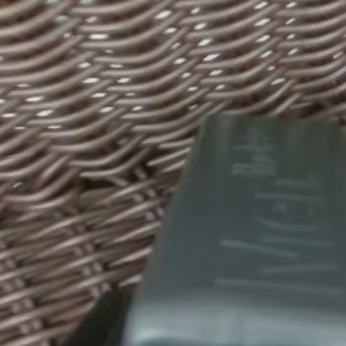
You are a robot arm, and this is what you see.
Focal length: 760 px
Not the pixel distance, the real one: how far is the point at (35, 0) from the point at (134, 78), in cm? -> About 3.8cm
What's the distance to the point at (93, 41) from the camera position, in cm? -> About 16.9cm
What distance is there between the point at (93, 41) and the point at (12, 196), in cm? -> About 5.7cm
Need the closer of the point at (70, 162) and the point at (35, 0) to the camera. -> The point at (35, 0)
In the actual world, the point at (70, 162) is how far from the point at (109, 246), in cm? -> About 2.4cm
